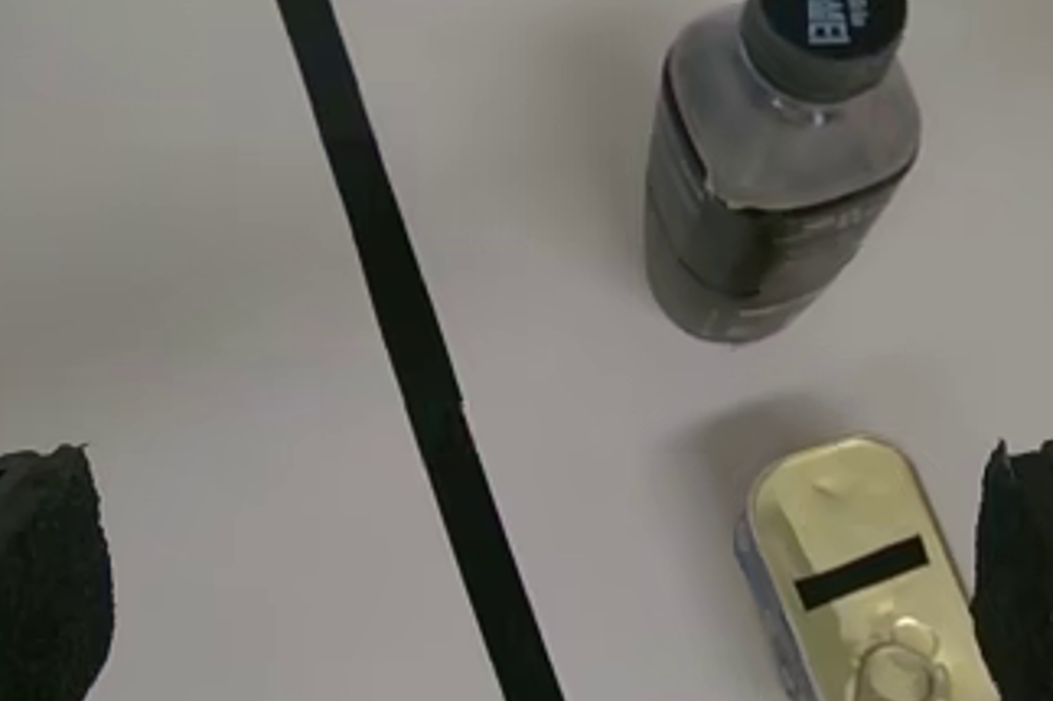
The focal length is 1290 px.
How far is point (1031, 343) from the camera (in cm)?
47.4
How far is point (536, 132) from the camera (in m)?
0.483
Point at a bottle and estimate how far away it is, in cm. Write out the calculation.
Location: (764, 193)
Edges: (653, 120), (914, 157)
Span in the image = sqrt((914 - 653)^2 + (157 - 120)^2) = 264 px
Real span: about 7.5 cm
Distance from the camera = focal length * real span / span in the image = 1290 * 7.5 / 264 = 36.6 cm
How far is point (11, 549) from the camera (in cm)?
9.7
